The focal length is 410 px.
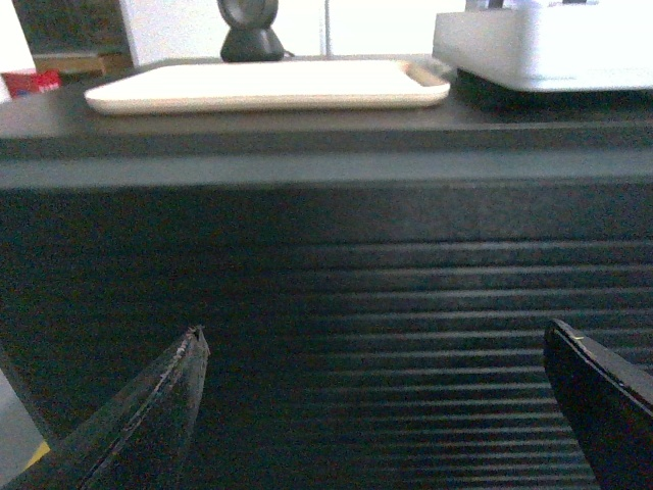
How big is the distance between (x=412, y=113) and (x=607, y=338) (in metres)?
0.235

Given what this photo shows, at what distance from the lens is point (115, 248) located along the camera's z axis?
0.313m

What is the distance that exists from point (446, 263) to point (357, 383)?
0.141m

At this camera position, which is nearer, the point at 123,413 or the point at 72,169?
the point at 123,413

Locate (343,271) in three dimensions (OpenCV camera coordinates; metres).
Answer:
(0.006, 0.013, 0.319)

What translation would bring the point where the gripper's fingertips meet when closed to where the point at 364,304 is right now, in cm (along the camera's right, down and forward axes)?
(1.4, 1.8, 23.5)

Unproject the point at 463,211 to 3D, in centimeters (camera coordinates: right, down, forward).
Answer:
(9.1, -3.1, 29.6)

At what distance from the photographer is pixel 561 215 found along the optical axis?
0.971 feet

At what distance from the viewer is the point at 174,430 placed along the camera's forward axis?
0.083 m

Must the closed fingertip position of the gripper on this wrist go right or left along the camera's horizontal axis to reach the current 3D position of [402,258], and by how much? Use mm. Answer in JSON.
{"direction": "right", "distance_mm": 42}

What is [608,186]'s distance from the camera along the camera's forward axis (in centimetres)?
28.4

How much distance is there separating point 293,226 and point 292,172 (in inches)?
1.53

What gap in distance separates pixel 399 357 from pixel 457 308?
68 millimetres

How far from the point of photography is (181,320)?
342 millimetres

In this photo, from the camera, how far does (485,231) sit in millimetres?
304

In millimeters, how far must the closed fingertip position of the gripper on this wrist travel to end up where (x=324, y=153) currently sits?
214

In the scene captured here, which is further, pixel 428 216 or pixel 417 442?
pixel 417 442

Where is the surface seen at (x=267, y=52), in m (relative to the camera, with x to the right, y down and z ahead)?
(-0.097, -0.287, 0.583)

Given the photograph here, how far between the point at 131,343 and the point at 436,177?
289 mm

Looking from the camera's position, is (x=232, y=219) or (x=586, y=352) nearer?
(x=586, y=352)

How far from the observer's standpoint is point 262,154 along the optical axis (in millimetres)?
293

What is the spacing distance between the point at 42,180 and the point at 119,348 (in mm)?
152

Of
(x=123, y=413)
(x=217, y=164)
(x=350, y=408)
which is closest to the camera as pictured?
(x=123, y=413)

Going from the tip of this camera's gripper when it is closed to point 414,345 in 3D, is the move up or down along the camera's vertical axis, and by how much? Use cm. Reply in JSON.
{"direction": "down", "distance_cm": 5.6}

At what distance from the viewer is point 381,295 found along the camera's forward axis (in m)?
0.330

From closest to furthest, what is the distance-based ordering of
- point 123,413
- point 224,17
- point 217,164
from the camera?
point 123,413, point 217,164, point 224,17

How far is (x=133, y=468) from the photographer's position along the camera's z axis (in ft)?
0.231
